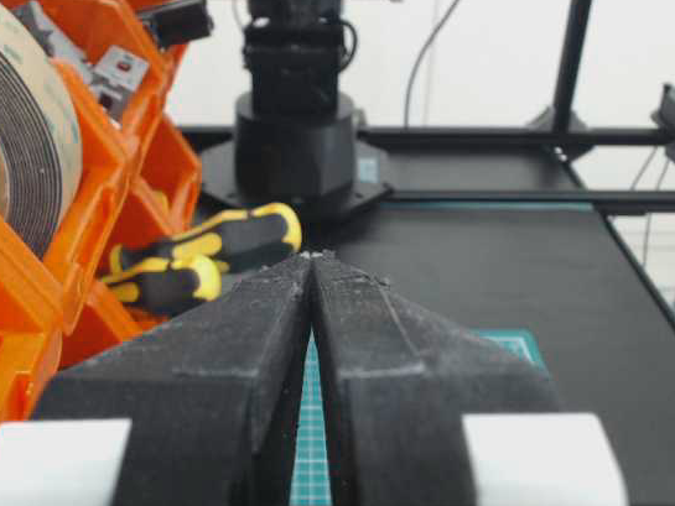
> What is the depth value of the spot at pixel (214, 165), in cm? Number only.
83.6
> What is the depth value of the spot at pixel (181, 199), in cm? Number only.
49.5
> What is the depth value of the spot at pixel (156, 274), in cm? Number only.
37.1
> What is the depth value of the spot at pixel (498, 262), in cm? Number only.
72.9
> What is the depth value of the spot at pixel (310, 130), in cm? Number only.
73.7
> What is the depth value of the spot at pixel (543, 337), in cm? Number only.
63.9
